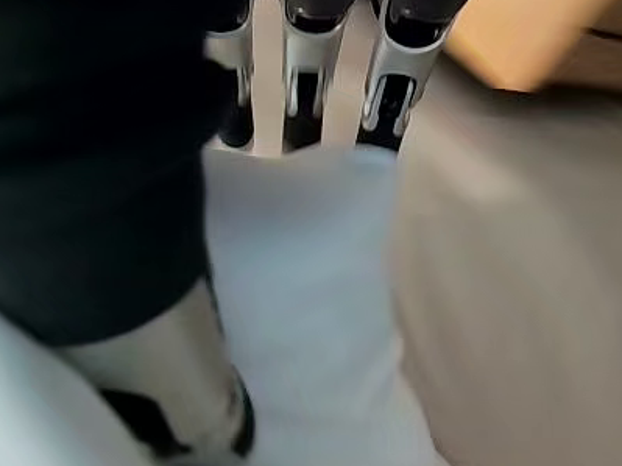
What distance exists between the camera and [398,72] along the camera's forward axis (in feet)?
0.454

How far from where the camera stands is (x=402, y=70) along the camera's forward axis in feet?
0.452

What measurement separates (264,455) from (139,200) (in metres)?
0.082

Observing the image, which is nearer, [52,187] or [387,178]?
[52,187]

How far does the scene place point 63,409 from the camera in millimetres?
71

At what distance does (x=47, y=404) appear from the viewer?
7.0cm

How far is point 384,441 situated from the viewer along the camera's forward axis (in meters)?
0.127

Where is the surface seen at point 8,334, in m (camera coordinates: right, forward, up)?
(-0.044, 0.064, -0.015)

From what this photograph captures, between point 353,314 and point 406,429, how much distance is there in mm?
34

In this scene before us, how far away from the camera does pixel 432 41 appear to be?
0.429 ft

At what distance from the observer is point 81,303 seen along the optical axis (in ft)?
0.211

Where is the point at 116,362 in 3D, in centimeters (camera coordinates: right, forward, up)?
(-3.1, 7.3, -2.1)

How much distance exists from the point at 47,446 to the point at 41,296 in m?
0.027

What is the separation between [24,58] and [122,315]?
0.038 m

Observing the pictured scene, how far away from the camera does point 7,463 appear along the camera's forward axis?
7.2 cm

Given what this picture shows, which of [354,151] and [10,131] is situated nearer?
[10,131]

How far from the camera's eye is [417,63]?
0.136 m

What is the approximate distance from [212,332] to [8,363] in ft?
0.106

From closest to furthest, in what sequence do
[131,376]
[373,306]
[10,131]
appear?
[10,131] < [131,376] < [373,306]

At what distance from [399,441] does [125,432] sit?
0.076 metres

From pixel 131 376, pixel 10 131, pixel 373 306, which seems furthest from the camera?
pixel 373 306

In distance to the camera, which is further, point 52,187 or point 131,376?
point 131,376

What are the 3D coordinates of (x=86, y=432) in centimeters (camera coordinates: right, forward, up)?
(-3.7, 7.4, -3.3)
